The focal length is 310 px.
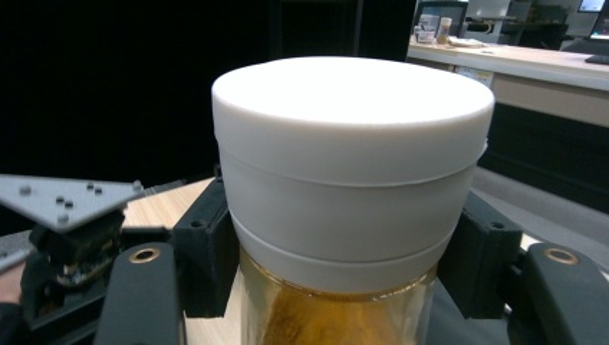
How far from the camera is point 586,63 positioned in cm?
130.6

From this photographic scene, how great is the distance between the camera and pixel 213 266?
7.4 centimetres

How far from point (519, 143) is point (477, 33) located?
13.023 feet

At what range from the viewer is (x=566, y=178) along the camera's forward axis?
4.484 feet

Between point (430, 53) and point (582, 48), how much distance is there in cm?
78.3

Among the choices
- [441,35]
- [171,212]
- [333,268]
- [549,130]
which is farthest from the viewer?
[441,35]

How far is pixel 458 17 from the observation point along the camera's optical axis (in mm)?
2368

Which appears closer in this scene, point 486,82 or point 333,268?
point 333,268

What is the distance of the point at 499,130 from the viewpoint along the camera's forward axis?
60.00 inches

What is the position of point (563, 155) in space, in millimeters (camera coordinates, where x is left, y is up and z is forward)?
(-1137, 77, 1349)

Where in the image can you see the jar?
(349,187)

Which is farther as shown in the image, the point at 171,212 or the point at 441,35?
the point at 441,35

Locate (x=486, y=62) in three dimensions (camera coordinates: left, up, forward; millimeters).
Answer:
(-868, 527, 1469)

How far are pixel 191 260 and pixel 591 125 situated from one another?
1.684m

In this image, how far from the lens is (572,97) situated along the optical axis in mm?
1264

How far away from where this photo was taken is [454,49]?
161.2cm

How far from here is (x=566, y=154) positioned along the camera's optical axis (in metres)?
1.339

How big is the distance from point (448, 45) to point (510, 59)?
0.455 m
